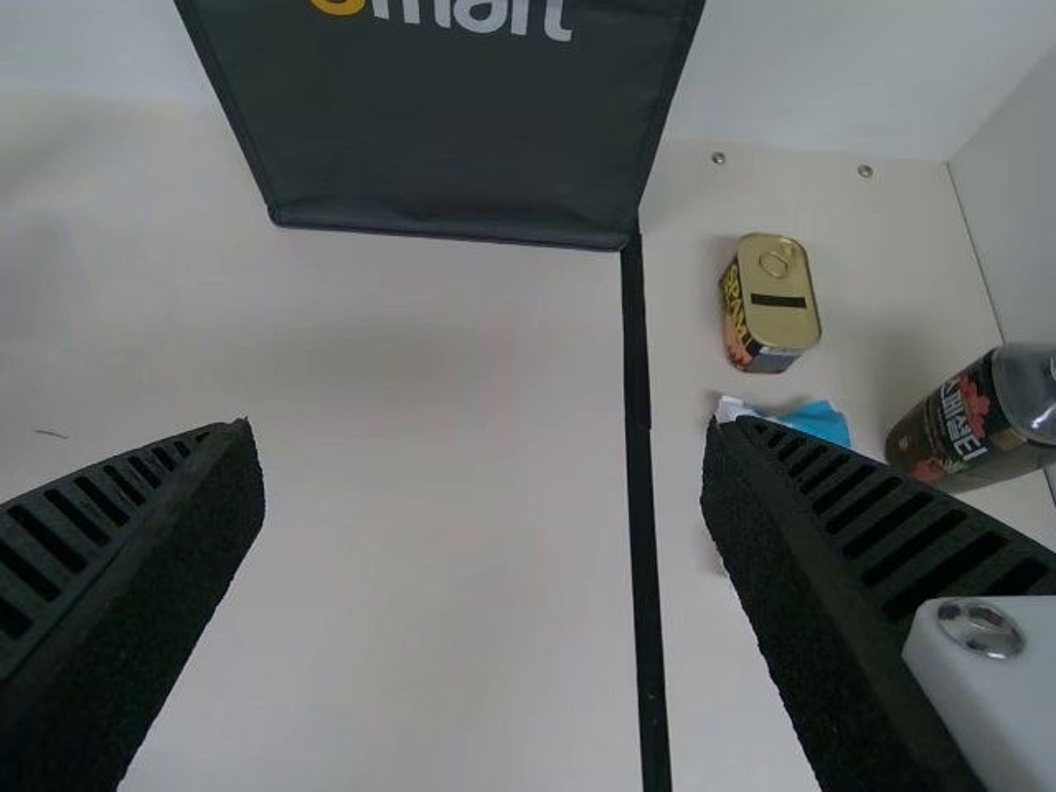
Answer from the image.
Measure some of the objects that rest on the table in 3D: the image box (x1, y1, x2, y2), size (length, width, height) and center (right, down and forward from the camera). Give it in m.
- yellow tin can: [719, 233, 822, 373], [0.100, 0.062, 0.046], [0.177, -0.065, 0.493] m

